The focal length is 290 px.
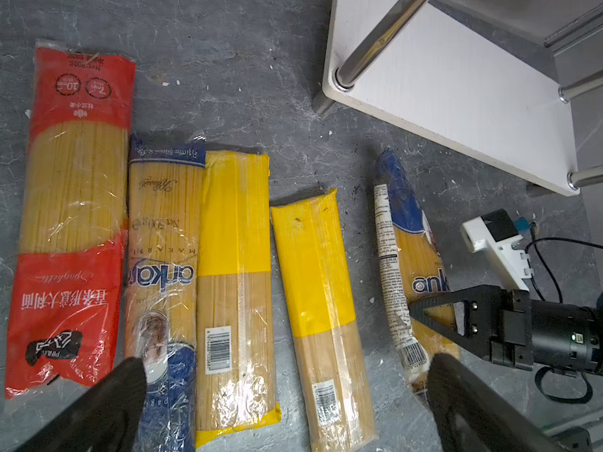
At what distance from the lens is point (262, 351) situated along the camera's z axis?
30.6cm

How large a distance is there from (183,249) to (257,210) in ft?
0.29

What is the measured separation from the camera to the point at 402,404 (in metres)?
0.40

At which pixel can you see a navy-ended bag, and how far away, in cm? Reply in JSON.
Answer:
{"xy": [165, 239], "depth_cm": 27.2}

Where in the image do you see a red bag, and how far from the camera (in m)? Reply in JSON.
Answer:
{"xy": [74, 212], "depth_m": 0.244}

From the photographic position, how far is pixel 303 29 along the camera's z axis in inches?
16.14

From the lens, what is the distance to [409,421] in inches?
15.73

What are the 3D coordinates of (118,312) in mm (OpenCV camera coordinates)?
(-166, 72, 262)

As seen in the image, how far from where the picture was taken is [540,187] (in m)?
0.56

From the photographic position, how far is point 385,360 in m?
0.40

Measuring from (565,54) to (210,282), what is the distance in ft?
3.13

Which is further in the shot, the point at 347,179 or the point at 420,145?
the point at 420,145

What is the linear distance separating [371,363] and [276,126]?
1.007ft

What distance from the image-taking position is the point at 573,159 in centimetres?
53.5

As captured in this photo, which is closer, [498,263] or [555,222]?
[498,263]

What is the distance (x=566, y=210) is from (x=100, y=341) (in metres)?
0.81

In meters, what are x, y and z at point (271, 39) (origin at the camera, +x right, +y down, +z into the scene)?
(-0.042, -0.240, 0.387)

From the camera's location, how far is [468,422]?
8.1 cm

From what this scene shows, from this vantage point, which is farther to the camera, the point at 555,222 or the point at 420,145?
the point at 555,222
